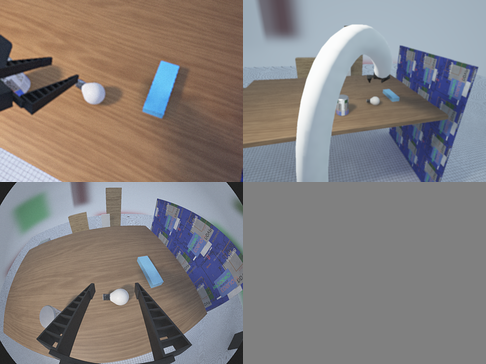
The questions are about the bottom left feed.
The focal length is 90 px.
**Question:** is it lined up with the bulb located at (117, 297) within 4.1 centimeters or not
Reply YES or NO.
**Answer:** NO

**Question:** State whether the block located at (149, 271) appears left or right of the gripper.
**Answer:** right

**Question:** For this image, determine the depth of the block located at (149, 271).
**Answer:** 36.8 centimeters

